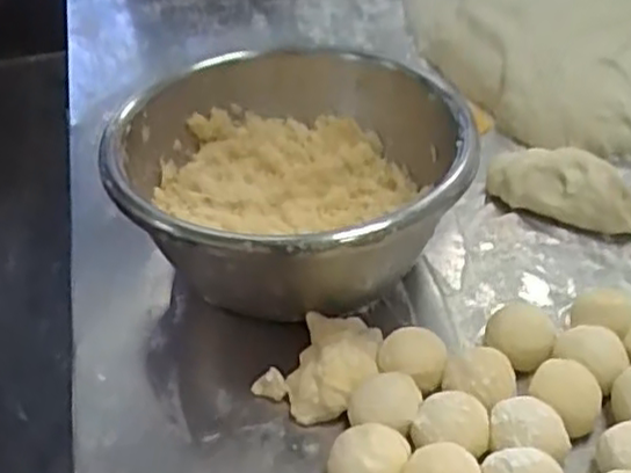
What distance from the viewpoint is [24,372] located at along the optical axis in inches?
68.80

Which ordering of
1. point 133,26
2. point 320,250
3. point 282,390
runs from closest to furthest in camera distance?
1. point 320,250
2. point 282,390
3. point 133,26

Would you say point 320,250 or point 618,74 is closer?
point 320,250

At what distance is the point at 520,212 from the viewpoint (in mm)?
617

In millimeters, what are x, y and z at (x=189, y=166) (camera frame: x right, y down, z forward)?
(-98, -54, 634)

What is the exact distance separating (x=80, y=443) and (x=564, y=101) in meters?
0.454

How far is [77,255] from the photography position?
0.651m

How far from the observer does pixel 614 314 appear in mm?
491

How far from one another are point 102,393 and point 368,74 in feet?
0.946

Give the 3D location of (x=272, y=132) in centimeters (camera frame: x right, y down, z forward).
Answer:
(-3.6, -8.6, 67.3)

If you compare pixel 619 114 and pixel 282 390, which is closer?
pixel 282 390

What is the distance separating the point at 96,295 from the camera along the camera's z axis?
2.010 ft

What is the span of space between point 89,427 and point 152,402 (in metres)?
0.040

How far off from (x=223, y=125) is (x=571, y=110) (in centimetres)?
28.8

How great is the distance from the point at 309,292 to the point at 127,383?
0.443 feet

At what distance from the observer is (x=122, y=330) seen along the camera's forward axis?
1.902 feet

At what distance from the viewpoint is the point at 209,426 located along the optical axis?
0.494 meters

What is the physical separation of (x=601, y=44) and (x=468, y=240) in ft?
0.656

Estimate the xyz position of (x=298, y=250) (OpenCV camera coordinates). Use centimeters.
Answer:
(-0.9, 0.8, 44.7)

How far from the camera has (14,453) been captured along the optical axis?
1700 millimetres

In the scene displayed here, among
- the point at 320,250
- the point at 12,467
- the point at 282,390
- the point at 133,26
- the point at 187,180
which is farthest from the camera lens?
the point at 12,467

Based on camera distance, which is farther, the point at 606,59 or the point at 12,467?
the point at 12,467

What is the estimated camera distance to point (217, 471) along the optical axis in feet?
1.528
